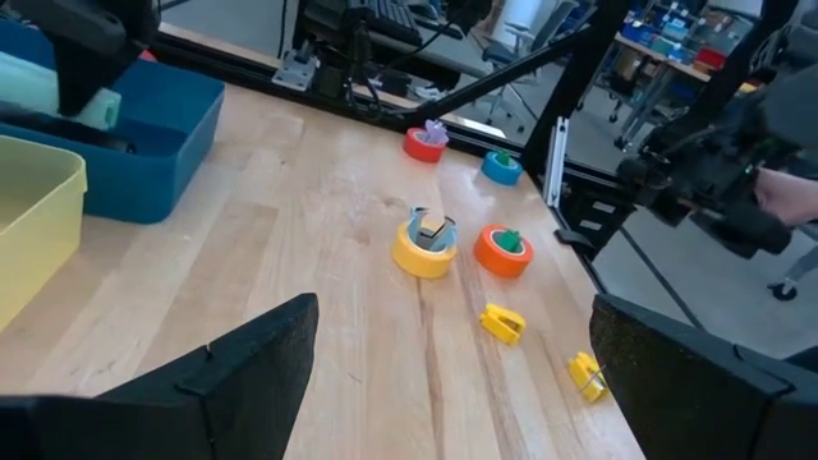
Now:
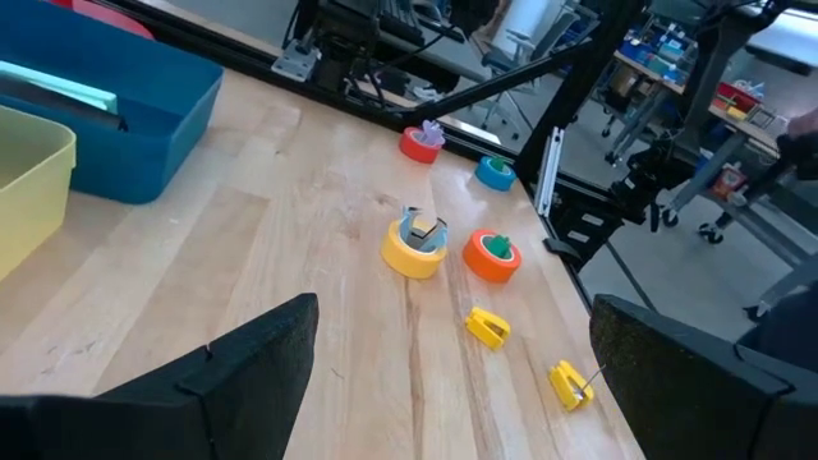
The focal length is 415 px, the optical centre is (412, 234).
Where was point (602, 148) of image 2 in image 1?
[611, 134]
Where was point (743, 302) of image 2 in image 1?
[766, 280]
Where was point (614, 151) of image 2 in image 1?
[622, 136]
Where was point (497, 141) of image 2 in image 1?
[502, 135]
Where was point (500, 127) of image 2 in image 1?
[505, 120]
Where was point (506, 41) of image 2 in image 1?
[505, 34]
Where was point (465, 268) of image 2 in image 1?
[477, 265]
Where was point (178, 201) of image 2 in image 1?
[188, 217]
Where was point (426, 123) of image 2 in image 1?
[428, 122]
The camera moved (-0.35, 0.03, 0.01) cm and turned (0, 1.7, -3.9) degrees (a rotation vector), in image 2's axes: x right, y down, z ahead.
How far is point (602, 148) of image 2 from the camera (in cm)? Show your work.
In image 1: (611, 134)
Lens distortion: small
With the camera's turn undone = (611, 134) rotated by (0, -1.7, 3.9) degrees = (602, 149)
Shift in y = 149 - 148 = 1 px, too small to triangulate
Depth by eye ~ 425.2 cm
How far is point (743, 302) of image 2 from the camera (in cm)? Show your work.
In image 1: (766, 280)
Lens distortion: small
With the camera's turn undone = (766, 280) rotated by (0, -1.7, 3.9) degrees = (741, 302)
Shift in x = 741 - 743 = -2 px, too small to triangulate
Depth by eye ~ 292.0 cm
